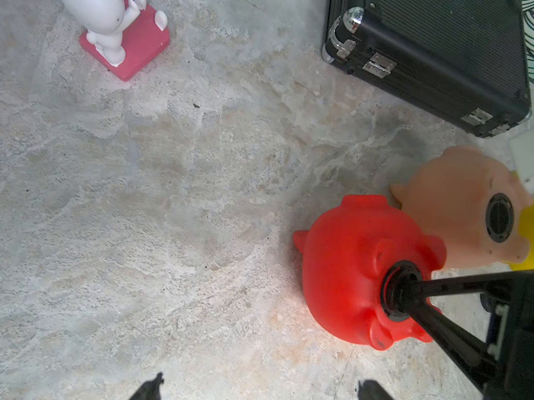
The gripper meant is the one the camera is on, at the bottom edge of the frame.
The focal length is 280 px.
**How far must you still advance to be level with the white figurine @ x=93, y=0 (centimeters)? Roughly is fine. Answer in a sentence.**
Measured along the approach axis, the fingertips are short of the white figurine @ x=93, y=0 by 18 centimeters.

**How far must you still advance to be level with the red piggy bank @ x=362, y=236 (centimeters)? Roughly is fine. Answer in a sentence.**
Measured along the approach axis, the fingertips are short of the red piggy bank @ x=362, y=236 by 13 centimeters.

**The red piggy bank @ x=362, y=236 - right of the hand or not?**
yes

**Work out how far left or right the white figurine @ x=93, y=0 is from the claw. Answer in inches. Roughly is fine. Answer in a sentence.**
The side-to-side move that centers the gripper on the white figurine @ x=93, y=0 is 4 inches left.

